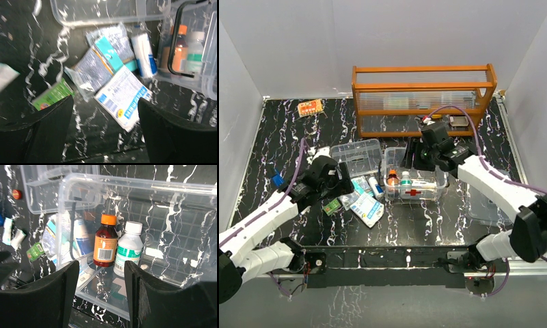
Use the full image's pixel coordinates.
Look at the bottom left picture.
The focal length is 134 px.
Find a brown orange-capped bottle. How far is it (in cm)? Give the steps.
Position in the image: (106, 244)
Edges: (102, 266), (109, 214)
Size in the image = √((109 − 102)² + (266 − 214)²) = 52 px
Real size ≈ 9.9 cm
Distance from the camera = focal length × real size ÷ size in the image = 134 × 9.9 ÷ 52 = 25.5 cm
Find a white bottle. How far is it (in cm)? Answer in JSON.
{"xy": [129, 249], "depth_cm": 22.9}
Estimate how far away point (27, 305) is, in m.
0.051
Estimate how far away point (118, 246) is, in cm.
24.3
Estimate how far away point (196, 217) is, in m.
0.215
